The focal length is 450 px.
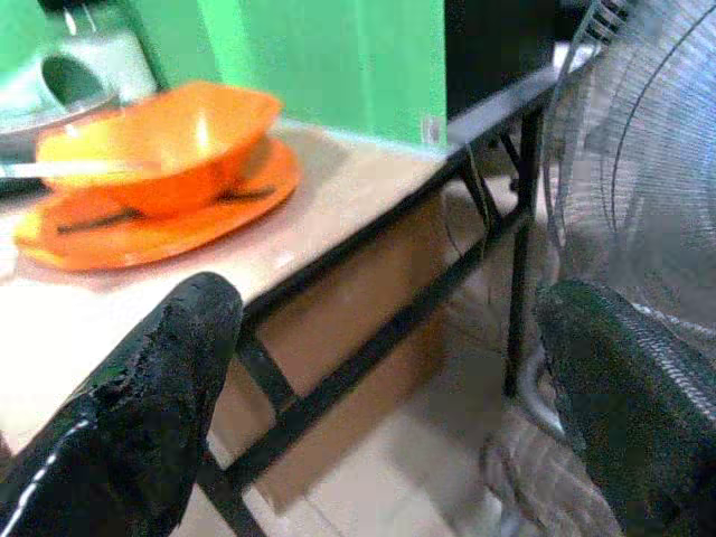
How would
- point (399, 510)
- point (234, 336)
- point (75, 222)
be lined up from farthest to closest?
1. point (399, 510)
2. point (75, 222)
3. point (234, 336)

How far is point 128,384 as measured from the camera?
2.38 inches

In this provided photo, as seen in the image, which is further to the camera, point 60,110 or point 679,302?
point 60,110

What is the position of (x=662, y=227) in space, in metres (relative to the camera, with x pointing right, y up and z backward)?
(0.213, 0.026, -0.314)

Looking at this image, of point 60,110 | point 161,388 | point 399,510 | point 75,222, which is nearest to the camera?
point 161,388

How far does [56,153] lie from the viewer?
37.1cm

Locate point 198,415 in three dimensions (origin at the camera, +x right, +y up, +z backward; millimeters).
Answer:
(-26, -25, -74)

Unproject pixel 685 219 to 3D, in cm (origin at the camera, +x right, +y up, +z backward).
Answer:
(21.7, 3.0, -29.9)

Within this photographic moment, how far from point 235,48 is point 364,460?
2.442ft

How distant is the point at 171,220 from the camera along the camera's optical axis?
0.324m

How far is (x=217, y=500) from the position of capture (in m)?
0.380

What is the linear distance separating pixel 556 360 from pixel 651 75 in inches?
11.02

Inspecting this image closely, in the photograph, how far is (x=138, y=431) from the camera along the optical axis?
6.1cm

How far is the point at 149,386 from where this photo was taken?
63 mm

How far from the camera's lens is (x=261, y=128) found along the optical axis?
335mm

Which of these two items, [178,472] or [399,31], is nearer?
[178,472]

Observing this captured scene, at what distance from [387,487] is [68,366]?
2.428 ft

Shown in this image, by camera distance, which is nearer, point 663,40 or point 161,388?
point 161,388

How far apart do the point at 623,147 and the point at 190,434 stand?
341 millimetres

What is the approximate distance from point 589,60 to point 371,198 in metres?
0.183

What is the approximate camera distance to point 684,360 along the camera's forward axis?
65 millimetres

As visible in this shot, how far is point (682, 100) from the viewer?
0.276 meters

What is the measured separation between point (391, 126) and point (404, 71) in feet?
0.170
